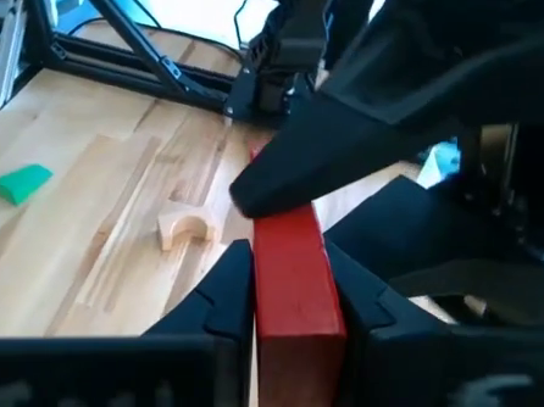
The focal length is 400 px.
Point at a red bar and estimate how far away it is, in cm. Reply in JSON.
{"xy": [301, 333], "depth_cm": 6.7}
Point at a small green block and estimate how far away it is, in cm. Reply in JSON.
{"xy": [15, 185], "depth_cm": 45.3}
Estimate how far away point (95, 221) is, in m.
0.456
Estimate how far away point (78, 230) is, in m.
0.445
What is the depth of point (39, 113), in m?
0.553
